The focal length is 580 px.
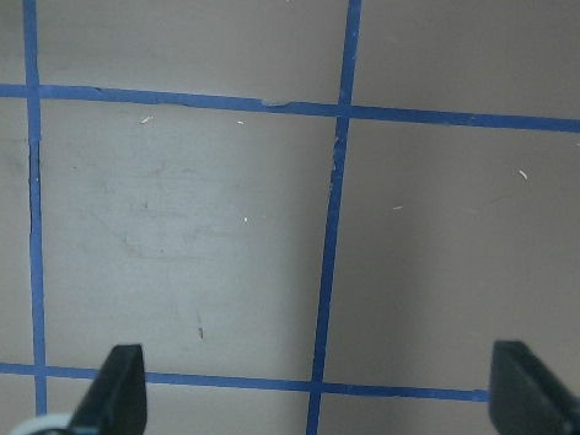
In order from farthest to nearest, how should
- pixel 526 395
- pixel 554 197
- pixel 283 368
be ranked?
pixel 283 368
pixel 554 197
pixel 526 395

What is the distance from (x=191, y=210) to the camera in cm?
45.5

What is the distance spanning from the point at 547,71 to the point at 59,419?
19.33 inches

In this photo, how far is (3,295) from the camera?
468mm

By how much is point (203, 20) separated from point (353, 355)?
296mm

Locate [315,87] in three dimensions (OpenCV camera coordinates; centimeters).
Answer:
(1.9, -9.8, 43.4)

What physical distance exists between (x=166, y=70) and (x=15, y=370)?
0.937 feet

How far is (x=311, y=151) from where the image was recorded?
44.6 cm

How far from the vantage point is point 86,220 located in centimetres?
45.4

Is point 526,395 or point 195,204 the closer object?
point 526,395

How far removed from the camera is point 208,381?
0.49 metres

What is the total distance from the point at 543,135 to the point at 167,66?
293mm

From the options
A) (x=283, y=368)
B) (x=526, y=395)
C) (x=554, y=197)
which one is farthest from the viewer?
(x=283, y=368)

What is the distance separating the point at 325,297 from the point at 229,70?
0.20 m

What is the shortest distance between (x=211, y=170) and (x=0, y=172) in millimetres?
165

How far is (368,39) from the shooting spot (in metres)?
0.43

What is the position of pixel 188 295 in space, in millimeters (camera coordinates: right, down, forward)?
(-84, 64, 473)

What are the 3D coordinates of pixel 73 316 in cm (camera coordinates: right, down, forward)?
(-18.1, 8.2, 47.4)

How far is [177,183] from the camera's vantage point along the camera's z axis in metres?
0.45

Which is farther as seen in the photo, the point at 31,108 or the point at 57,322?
the point at 57,322

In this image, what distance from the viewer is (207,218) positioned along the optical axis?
457mm

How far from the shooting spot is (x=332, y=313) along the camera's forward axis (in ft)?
1.58
